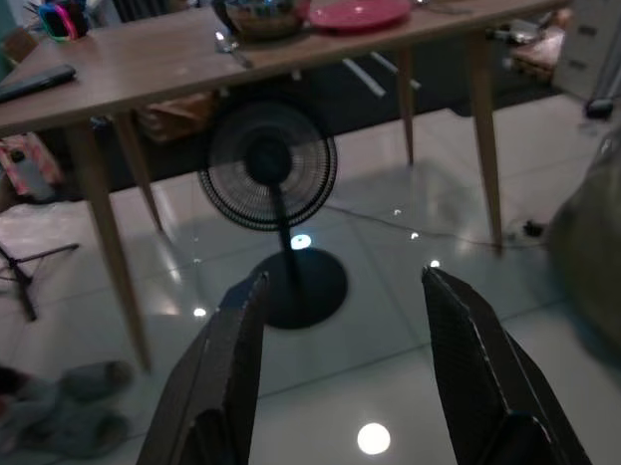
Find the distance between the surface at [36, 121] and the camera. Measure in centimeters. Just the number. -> 65.5
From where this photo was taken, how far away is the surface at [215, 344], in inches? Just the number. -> 3.0
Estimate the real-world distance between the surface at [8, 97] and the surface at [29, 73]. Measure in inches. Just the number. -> 5.8
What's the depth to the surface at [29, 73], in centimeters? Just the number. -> 84.6
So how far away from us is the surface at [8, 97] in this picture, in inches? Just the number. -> 28.9
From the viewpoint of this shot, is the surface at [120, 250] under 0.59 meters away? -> no
